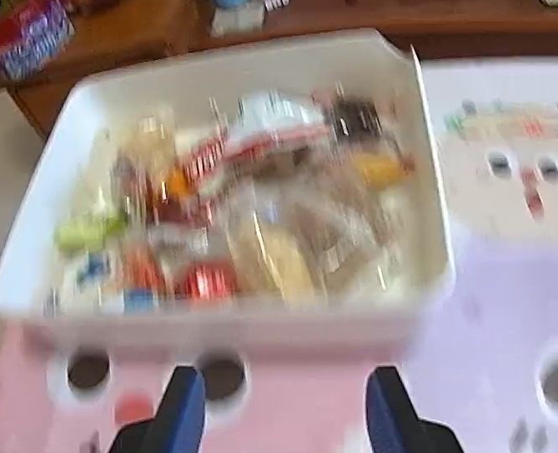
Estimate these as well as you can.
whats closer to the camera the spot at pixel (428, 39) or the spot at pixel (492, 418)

The spot at pixel (492, 418) is nearer the lens.

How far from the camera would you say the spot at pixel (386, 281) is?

Its depth is about 348 millimeters.

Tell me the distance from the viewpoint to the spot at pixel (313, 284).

Around 328 millimeters.

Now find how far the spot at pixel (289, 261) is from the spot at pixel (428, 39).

The distance is about 917 millimeters.

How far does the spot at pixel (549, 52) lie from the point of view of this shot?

That's 1021 millimeters.

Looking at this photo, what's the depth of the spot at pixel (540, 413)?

278 millimeters.

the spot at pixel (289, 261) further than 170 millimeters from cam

yes

